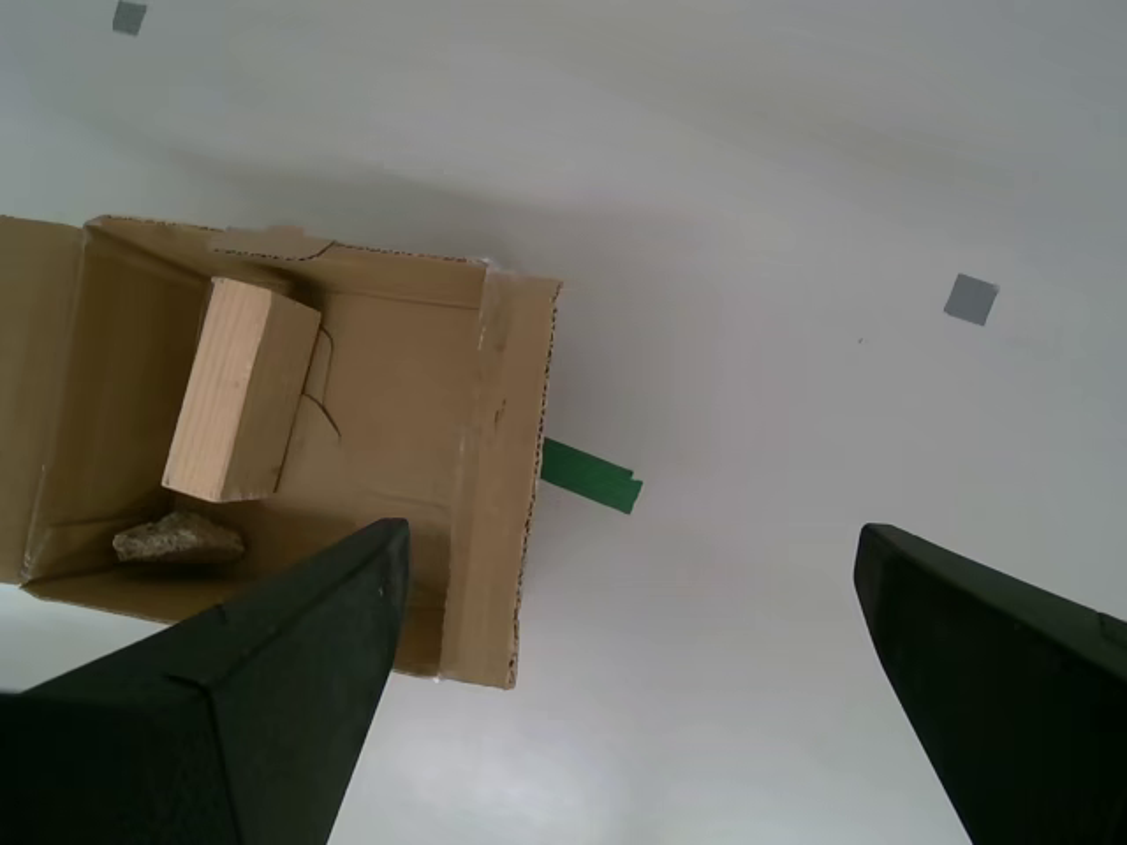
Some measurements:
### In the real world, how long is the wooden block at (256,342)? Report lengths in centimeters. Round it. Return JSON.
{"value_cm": 12}

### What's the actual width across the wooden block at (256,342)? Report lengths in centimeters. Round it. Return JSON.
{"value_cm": 6}

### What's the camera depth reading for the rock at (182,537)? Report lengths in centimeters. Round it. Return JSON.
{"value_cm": 40}

